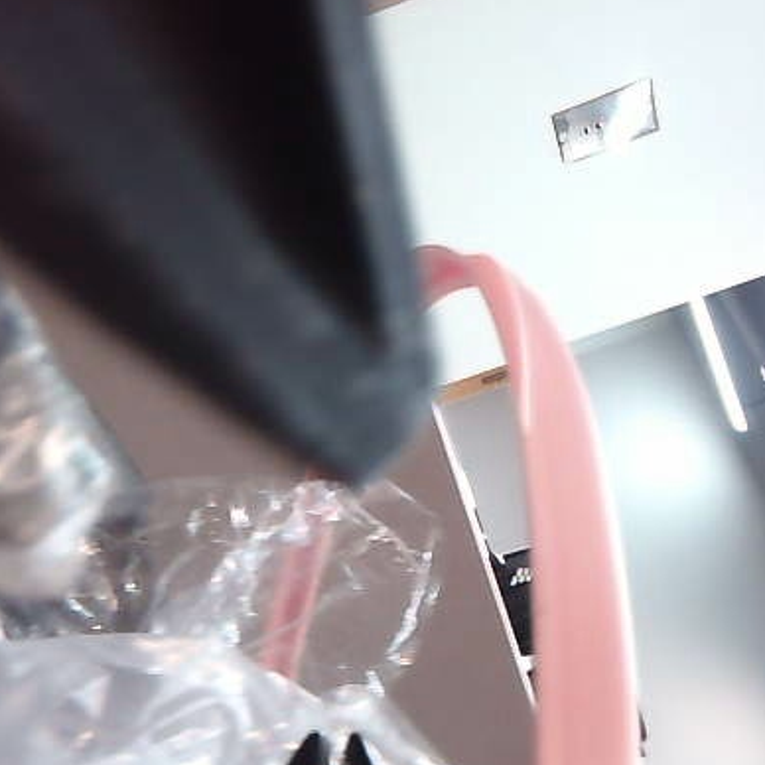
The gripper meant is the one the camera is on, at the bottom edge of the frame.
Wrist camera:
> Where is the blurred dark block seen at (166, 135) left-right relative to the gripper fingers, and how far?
Left 0.2 centimetres.
